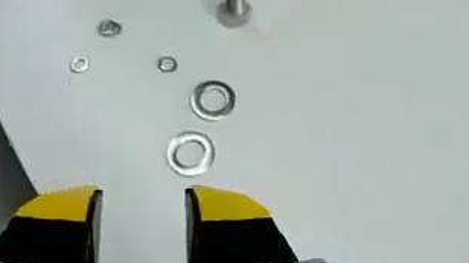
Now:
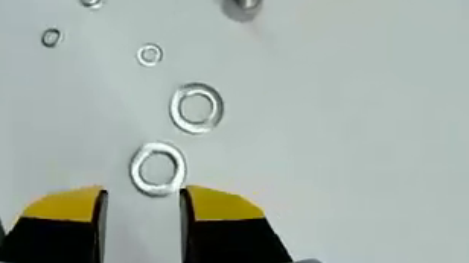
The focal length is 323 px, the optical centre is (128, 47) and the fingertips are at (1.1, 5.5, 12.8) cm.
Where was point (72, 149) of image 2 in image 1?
[114, 151]
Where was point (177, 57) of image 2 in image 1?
[189, 63]
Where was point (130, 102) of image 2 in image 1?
[157, 105]
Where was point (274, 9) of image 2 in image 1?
[264, 14]
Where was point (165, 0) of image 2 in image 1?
[170, 20]
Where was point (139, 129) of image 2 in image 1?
[168, 125]
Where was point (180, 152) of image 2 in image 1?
[206, 137]
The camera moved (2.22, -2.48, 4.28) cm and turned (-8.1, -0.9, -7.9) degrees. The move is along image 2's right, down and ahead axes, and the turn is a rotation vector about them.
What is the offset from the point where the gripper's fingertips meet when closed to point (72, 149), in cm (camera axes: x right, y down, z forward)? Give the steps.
In image 1: (114, 151)
Lens distortion: small
With the camera's turn undone = (114, 151) rotated by (8.1, 0.9, 7.9) degrees = (109, 100)
Parallax in y = 100 − 149 = -49 px
Pixels from centre = 100 − 47 = 53 px
Depth = (focal length × move down − pixels from centre × move ahead) ÷ parallax = (323 × (-2.48) − 53 × 4.28) ÷ (-49) = (-801.04 − 226.84) ÷ (-49) = -1027.88 ÷ (-49) = 21.0 cm
Right of the camera ≈ -3.8 cm
Down from the camera ≈ 7.0 cm
Offset = (right, down, depth) − fingertips = (-3.8, 7.0, 21.0) − (1.1, 5.5, 12.8) = (-4.9, 1.5, 8.2) cm
Between the fingers? no
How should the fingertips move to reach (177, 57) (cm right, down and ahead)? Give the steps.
In image 1: (189, 63)
Lens distortion: small
With the camera's turn undone = (189, 63) rotated by (8.1, 0.9, 7.9) degrees = (195, 26)
Parallax in y = 26 − 57 = -31 px
Pixels from centre = 26 − 47 = -21 px
Depth = (focal length × move down − pixels from centre × move ahead) ÷ parallax = (323 × (-2.48) − (-21) × 4.28) ÷ (-31) = (-801.04 − (-89.88)) ÷ (-31) = -711.16 ÷ (-31) = 22.9 cm
Right of the camera = (x − centre x) × depth ÷ focal length = (177 − 128) × 22.9 ÷ 323 = 3.5 cm
Down from the camera = (y − centre y) × depth ÷ focal length = (57 − 47) × 22.9 ÷ 323 = 0.7 cm
Offset = (right, down, depth) − fingertips = (3.5, 0.7, 22.9) − (1.1, 5.5, 12.8) = (2.4, -4.8, 10.1) cm
Between the fingers? no
